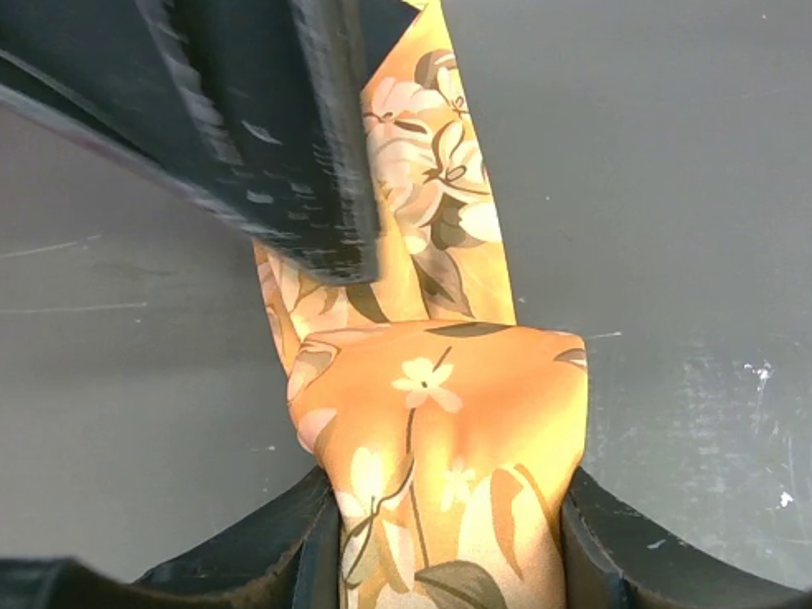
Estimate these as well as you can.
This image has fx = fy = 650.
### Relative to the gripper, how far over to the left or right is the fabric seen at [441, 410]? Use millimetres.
Left 2mm

